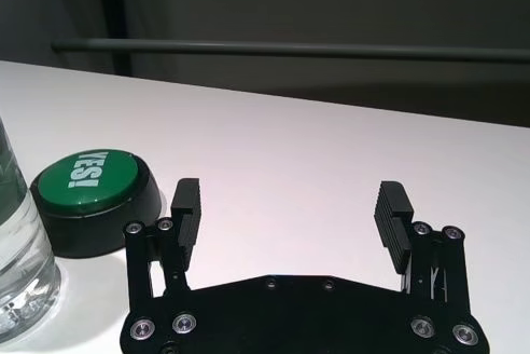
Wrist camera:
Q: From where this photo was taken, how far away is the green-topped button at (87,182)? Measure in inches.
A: About 9.9 in.
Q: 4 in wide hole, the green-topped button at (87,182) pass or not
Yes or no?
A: Yes.
